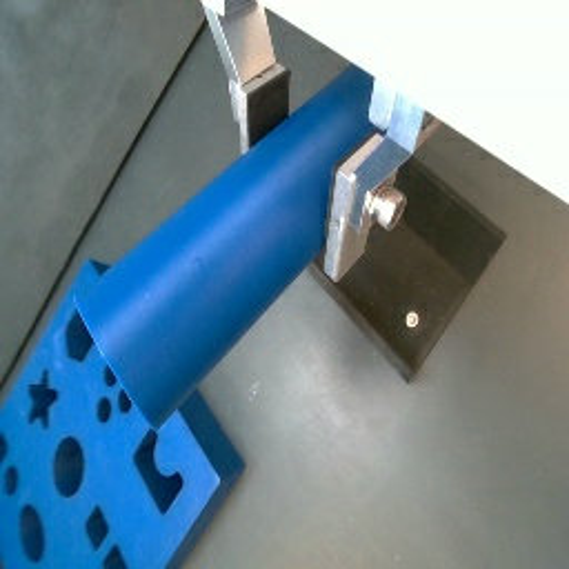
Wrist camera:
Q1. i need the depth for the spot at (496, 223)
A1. 11.1 in.

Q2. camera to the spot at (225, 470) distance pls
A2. 11.8 in.

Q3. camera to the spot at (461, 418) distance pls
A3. 10.7 in.

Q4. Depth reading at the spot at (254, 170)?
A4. 5.0 in.

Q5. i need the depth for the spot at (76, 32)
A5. 14.9 in.

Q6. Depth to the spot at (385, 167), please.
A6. 4.5 in.

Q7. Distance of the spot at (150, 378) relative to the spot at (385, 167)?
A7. 3.5 in.

